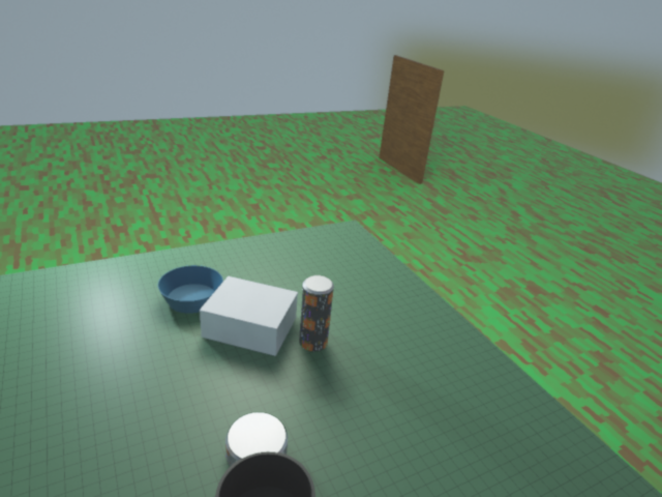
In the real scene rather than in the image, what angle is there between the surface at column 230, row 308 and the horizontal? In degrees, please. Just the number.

0

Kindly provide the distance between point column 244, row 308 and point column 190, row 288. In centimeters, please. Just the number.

19.4

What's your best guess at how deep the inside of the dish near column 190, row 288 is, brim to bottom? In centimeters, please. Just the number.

3.7

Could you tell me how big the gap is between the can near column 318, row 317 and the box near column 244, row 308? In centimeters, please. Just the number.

2.6

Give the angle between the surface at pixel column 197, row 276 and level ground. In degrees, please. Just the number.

69

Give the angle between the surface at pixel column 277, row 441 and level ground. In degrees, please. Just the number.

1

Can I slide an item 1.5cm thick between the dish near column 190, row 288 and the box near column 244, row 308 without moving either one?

nope

